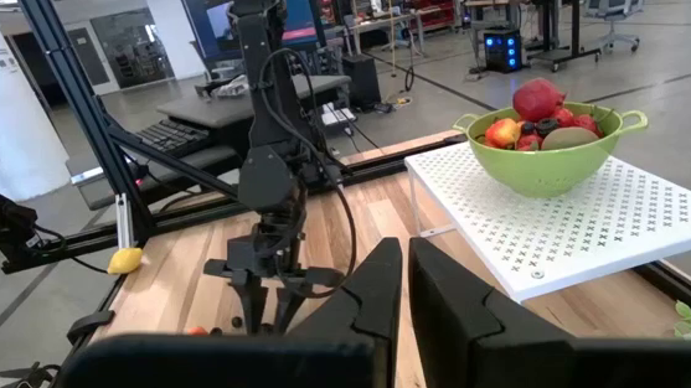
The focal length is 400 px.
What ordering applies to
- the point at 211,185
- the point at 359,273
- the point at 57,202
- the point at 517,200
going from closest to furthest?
the point at 359,273, the point at 517,200, the point at 211,185, the point at 57,202

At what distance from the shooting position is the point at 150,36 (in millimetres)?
4561

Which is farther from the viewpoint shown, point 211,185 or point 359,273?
point 211,185

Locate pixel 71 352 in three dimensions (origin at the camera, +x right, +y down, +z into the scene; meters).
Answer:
(-0.381, 0.221, 0.587)

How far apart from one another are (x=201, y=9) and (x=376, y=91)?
2823mm

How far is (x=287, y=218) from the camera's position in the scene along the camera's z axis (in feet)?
1.610

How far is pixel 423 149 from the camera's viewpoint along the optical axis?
941 mm

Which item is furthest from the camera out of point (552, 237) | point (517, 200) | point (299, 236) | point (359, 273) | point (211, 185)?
point (211, 185)

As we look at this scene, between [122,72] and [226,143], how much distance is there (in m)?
4.339

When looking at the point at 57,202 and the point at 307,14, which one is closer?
the point at 307,14

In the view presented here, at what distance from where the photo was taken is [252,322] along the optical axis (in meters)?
0.515

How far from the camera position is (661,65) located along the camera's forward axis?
11.519ft

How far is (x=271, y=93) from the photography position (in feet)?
1.720

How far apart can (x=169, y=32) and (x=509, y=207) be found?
4973mm

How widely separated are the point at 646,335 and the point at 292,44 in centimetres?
97.9

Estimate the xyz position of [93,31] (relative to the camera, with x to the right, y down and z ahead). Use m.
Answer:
(-2.723, -1.763, 4.489)

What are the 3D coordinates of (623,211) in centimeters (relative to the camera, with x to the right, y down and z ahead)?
(26.7, 1.7, 37.1)

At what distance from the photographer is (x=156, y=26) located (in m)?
4.519

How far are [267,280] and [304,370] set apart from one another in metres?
0.553

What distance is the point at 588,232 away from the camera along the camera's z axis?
354mm

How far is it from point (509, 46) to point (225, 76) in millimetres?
3674

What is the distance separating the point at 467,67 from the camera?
4809 millimetres

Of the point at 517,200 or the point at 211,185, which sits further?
the point at 211,185
